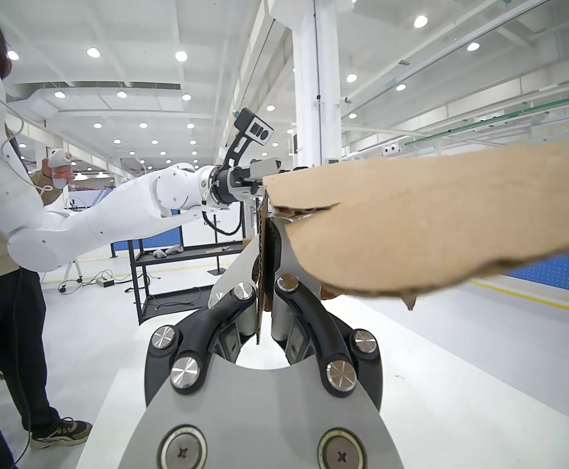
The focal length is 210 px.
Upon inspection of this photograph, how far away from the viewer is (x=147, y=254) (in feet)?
4.781

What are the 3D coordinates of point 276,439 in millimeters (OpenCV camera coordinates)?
(3, 49, 49)

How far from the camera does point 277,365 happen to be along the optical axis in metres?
0.382

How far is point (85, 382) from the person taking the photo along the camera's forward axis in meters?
1.205

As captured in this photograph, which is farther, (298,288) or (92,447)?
(92,447)

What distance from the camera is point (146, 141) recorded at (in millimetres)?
5077

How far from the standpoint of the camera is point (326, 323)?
0.072m

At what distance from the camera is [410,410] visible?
0.903ft

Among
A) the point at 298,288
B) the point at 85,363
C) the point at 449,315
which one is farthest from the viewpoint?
the point at 449,315

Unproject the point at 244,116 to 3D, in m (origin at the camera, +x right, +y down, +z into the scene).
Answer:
(-0.033, -0.190, 0.341)

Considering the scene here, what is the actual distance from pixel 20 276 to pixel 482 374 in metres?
1.142

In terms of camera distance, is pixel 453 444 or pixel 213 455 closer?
pixel 213 455

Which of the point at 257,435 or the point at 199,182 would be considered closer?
the point at 257,435

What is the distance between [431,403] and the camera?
280 millimetres

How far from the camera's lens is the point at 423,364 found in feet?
1.153

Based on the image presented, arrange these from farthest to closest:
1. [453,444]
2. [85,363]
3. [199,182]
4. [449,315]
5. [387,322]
[449,315] > [85,363] > [387,322] > [199,182] > [453,444]

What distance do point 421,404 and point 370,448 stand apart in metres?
0.364

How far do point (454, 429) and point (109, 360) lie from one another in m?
1.799

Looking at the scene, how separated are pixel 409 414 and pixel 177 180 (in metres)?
0.512

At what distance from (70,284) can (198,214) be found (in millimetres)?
3554

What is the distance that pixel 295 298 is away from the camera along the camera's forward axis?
8.1 centimetres

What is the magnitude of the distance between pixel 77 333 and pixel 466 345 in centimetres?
289.5

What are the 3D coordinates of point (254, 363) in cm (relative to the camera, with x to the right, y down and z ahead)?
(-2.0, 24.0, 39.4)
